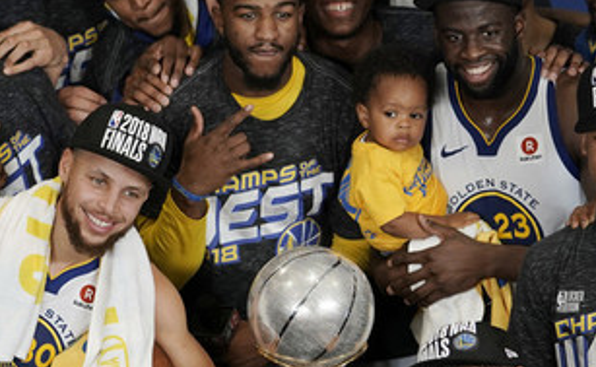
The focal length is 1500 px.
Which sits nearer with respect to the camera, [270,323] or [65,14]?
[270,323]

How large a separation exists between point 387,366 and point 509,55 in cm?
93

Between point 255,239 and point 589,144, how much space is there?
0.95m

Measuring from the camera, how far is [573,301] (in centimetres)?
366

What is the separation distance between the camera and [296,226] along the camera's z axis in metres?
4.13

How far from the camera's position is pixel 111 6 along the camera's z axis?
4.56m

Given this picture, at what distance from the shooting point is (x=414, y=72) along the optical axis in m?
4.07

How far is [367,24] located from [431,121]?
0.54 m

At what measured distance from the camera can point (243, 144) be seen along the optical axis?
13.4ft

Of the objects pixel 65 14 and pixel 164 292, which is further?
pixel 65 14

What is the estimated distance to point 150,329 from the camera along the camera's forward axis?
3.59 meters

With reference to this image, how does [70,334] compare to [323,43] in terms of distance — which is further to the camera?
[323,43]

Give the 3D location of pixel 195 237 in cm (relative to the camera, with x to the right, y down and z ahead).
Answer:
(-28, 15, 412)

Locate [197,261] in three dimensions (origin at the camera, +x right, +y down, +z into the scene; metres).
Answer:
(-0.28, 0.21, 4.13)

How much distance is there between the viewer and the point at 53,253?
3.67 metres

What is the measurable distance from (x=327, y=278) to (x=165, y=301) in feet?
1.64

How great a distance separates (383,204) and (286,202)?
11.6 inches

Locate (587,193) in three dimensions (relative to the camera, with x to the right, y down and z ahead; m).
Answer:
(0.78, 0.03, 4.14)

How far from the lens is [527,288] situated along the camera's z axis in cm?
374

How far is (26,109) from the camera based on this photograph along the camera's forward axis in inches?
166

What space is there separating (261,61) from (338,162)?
0.36 m
